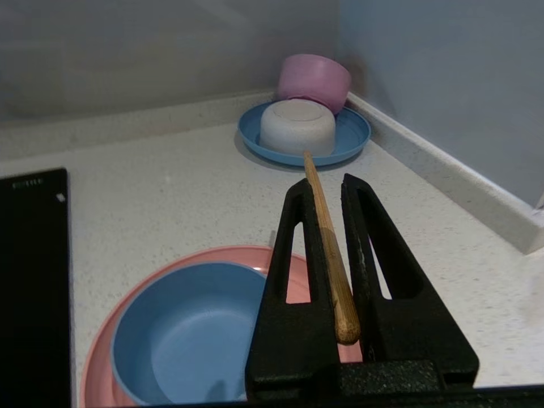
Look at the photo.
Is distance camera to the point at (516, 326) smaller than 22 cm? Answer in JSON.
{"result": false}
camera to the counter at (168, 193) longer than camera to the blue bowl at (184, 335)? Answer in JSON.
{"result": true}
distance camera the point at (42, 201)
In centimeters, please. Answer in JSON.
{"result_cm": 43.7}
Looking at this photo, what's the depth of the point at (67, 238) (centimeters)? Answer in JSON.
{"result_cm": 38.7}
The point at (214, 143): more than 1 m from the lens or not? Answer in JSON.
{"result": false}
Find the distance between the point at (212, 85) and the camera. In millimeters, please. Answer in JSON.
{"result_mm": 601}
